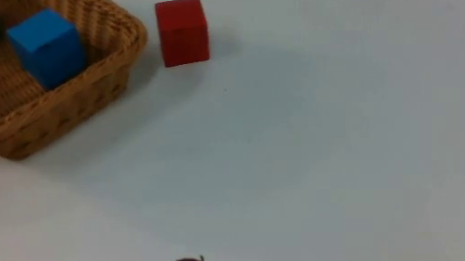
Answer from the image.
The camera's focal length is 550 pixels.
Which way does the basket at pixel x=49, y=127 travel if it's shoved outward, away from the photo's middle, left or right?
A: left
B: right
A: left
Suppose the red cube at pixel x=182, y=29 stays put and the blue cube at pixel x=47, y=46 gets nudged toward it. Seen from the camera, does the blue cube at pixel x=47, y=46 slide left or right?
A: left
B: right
B: right
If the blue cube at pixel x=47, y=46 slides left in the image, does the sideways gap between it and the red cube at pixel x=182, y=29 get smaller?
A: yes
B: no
B: no
